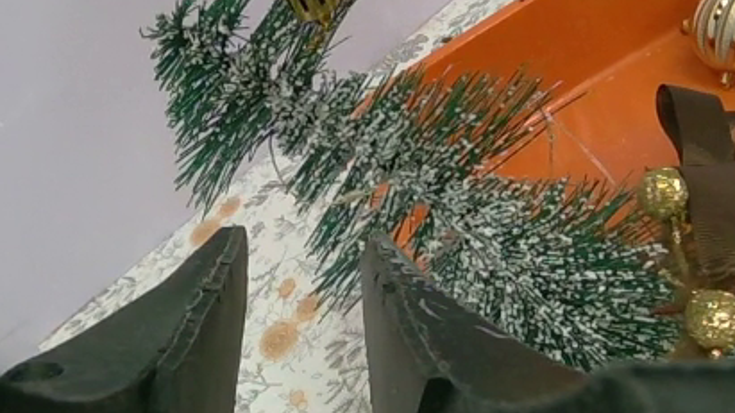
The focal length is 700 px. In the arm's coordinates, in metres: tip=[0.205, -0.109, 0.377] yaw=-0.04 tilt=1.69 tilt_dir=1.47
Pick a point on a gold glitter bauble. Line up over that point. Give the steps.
Gold glitter bauble: at (714, 313)
Spot straight below the gripper: below the picture
Error right in the picture ≈ 0.073 m
Error up in the picture ≈ -0.004 m
Picture right, in the arm's axes = (cos(yaw), sin(yaw)) = (cos(-0.04), sin(-0.04)) = (0.999, -0.040)
Picture up, in the arm's axes = (-sin(yaw), cos(yaw)) = (0.040, 0.999)
Move = error right × picture right + error up × picture up = 0.073 × (0.999, -0.040) + (-0.004) × (0.040, 0.999) = (0.073, -0.007) m
Goal = tip + move = (0.205, -0.109) + (0.073, -0.007) = (0.278, -0.116) m
Distance to move = √(0.073² + (-0.007)²) = 0.073 m
Lined up to begin with (within 0.02 m)? 0.073 ≥ 0.02, so no
